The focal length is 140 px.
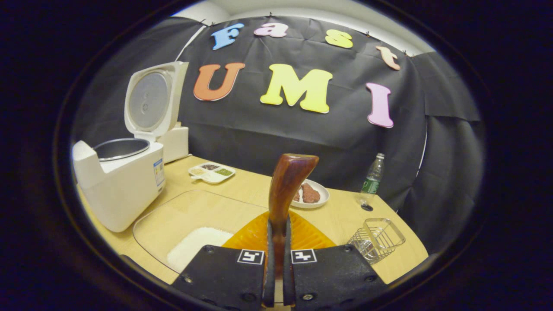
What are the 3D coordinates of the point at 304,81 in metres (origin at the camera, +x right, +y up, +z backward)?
(0.142, 0.451, -0.602)

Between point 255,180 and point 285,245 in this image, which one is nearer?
point 285,245

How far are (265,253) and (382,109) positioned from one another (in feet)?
2.750

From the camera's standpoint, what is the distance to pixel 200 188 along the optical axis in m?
0.362

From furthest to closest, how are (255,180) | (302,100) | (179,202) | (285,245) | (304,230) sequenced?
(302,100) > (255,180) > (179,202) > (304,230) > (285,245)

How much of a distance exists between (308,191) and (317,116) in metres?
0.402

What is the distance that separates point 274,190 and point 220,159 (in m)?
0.668

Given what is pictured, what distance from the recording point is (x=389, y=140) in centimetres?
57.6

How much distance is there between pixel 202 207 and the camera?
0.926ft

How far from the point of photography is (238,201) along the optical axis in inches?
14.01

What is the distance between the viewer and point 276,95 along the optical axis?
62.5 centimetres

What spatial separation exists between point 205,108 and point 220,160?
332mm

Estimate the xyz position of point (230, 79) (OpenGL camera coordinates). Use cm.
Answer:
(-25.4, 48.4, -59.4)

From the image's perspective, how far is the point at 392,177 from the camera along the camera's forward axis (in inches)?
23.97

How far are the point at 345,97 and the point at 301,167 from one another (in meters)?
0.700

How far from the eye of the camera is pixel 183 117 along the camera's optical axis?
586 millimetres

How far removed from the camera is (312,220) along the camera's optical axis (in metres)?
0.323

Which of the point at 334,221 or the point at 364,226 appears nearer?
the point at 364,226

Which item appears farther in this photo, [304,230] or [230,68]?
[230,68]

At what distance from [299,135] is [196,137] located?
1.780ft

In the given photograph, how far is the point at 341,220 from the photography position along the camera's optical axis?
1.071 feet

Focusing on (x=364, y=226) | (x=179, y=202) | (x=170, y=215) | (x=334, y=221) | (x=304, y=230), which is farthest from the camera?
(x=334, y=221)

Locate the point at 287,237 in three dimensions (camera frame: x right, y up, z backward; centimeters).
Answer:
(0.7, -6.7, -8.7)
